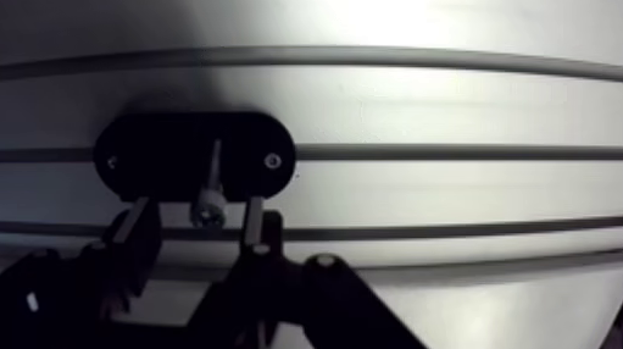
Question: Give an estimate of the distance between the surface at x=535, y=76 and the surface at x=452, y=153. Measure in millimetres. Number only.
Answer: 62

Question: Estimate how far from the lens the surface at x=298, y=5 is. Measure in millimetres. Number only.
Answer: 204

Question: the depth at the surface at x=454, y=305 in millimetres? Number only.
Answer: 273

